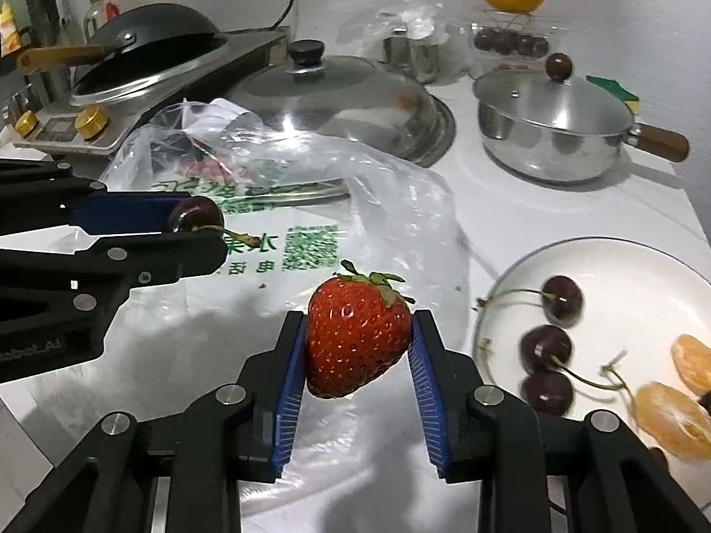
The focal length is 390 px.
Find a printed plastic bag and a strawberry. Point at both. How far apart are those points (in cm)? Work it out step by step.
Printed plastic bag: pixel (322, 200), depth ≈ 33.8 cm
Strawberry: pixel (357, 317), depth ≈ 10.5 cm
Offset in the image plane ≈ 5.2 cm
Depth offset = 33.8 − 10.5 = 23.3 cm
Distance = √(offset in the image plane² + depth offset²) = √(5.2² + 23.3²) = 23.9 cm
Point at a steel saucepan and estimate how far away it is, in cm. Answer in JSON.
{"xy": [555, 128], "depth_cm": 28.9}
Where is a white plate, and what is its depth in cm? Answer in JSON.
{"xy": [643, 297], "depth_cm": 20.5}
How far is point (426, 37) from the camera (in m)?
0.486
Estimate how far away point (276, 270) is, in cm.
27.7
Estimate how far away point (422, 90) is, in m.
0.427
